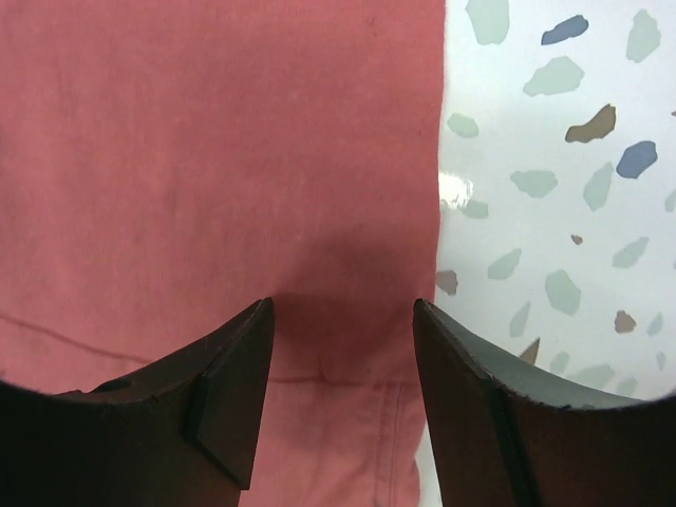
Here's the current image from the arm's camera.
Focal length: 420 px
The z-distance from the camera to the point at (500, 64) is 5 inches.
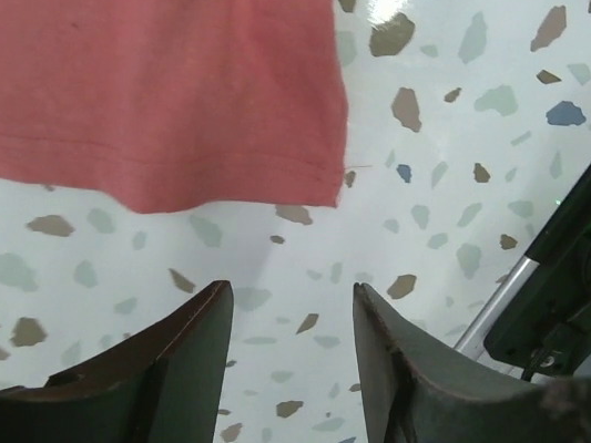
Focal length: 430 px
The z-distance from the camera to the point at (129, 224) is 9 inches.
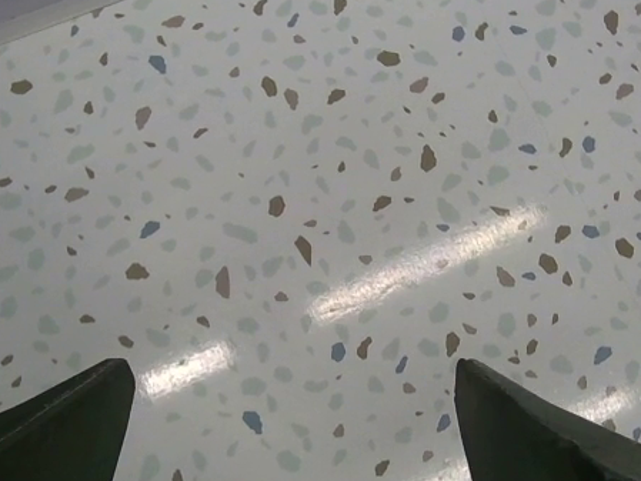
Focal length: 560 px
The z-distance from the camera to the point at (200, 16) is 21 inches.
